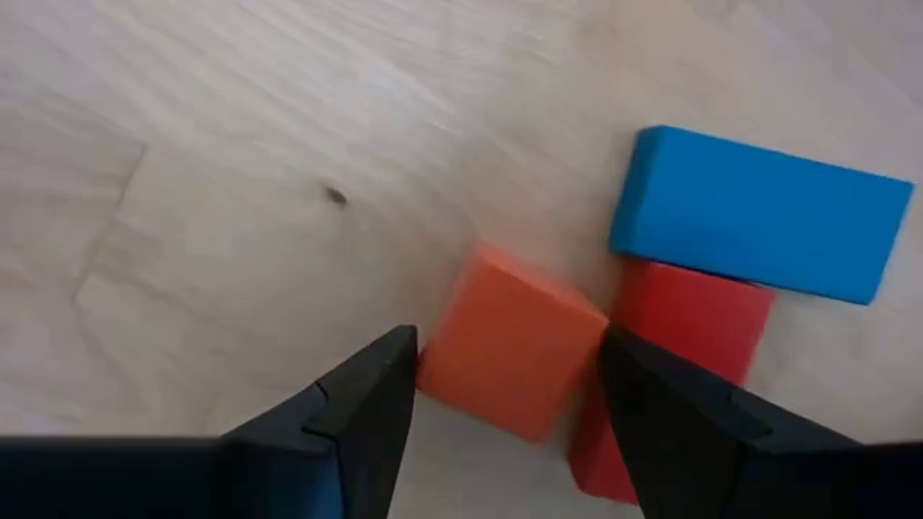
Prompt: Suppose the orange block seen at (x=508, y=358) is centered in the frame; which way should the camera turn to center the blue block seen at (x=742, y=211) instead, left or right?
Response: right

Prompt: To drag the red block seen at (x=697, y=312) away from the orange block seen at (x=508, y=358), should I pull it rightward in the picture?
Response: yes

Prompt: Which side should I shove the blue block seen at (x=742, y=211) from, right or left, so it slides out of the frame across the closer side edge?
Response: left

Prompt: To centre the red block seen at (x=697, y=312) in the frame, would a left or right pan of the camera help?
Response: right

